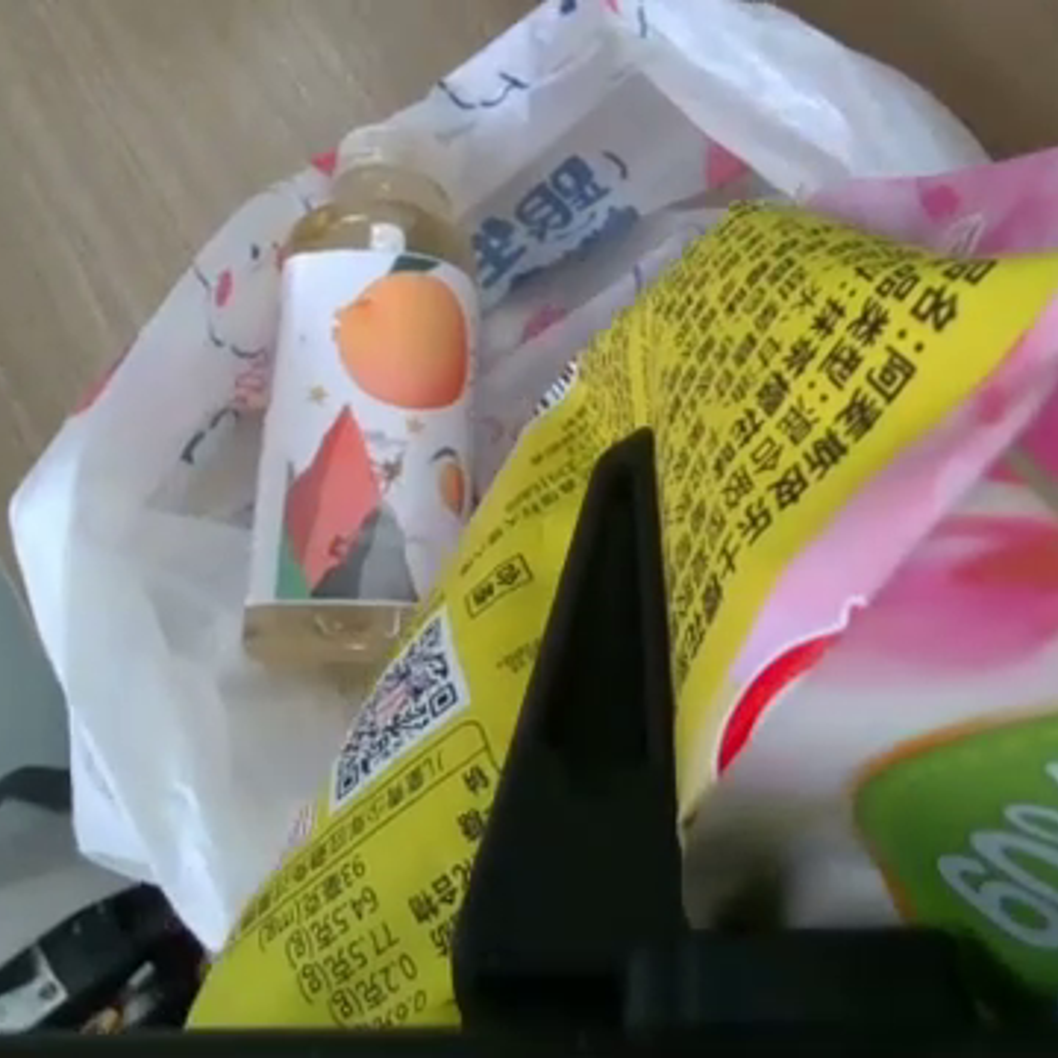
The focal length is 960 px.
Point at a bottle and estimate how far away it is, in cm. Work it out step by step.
Position in the image: (365, 495)
Endpoints: (271, 389), (464, 406)
Size in the image = √((464 - 271)² + (406 - 389)²) = 194 px
Physical size ≈ 5.6 cm
Depth = focal length × physical size / size in the image = 960 × 5.6 / 194 = 27.7 cm
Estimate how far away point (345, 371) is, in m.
0.277
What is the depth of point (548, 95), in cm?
32.9
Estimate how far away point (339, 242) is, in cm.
29.1
